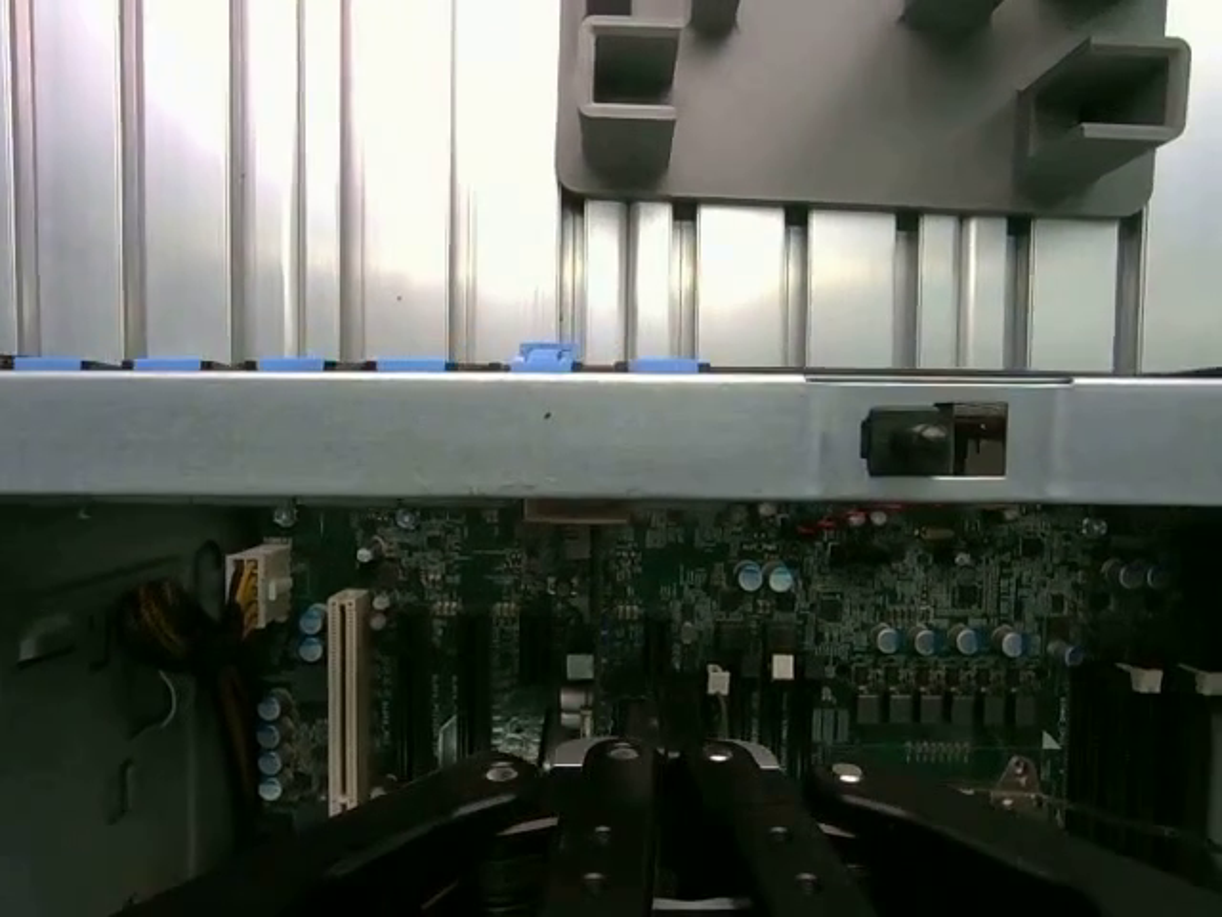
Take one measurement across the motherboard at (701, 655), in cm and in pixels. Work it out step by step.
True size ≈ 29.6 cm
Edges: (261, 667), (1143, 643)
Apparent size = √((1143 - 261)² + (667 - 643)²) = 882 px
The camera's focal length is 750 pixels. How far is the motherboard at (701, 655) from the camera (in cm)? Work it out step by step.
Distance from the camera = focal length · true size / apparent size = 750 · 29.6 / 882 = 25.2 cm
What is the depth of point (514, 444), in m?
0.100
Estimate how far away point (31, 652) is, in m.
0.166
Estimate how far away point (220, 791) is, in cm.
24.4
